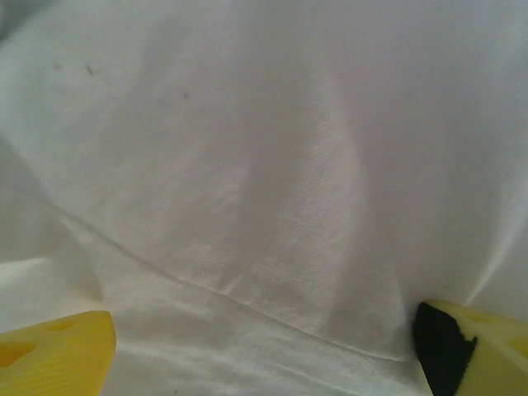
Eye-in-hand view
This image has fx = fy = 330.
Input: If the end effector should aim straight at the white cloth at (252, 177), what in-plane move is needed? Use a full sentence.
Output: Lining the jaws up with the white cloth at (252, 177) requires a translation of 0.1 in left and 1.5 in up.
Input: Along the approach vector, what's the offset from the TCP to the white cloth at (252, 177)? Use a full sentence.
Output: The remaining forward travel before the fingers are even with the white cloth at (252, 177) is 0.6 in.
